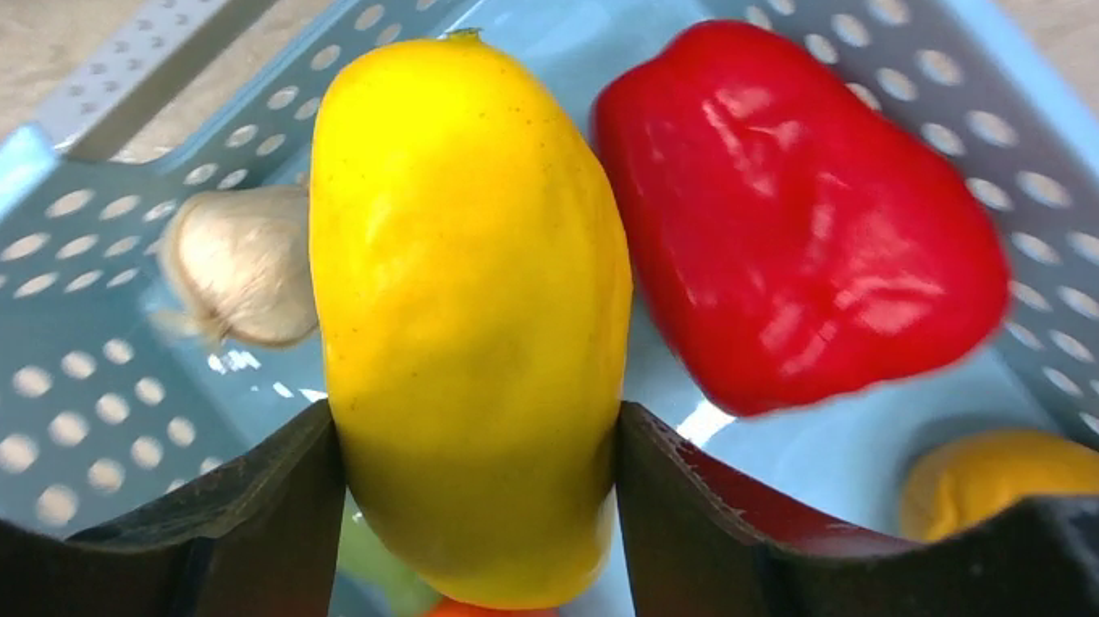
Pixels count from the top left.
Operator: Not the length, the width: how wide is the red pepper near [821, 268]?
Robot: Approximately 6.3 cm.
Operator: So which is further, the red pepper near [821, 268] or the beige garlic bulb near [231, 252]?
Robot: That would be the beige garlic bulb.
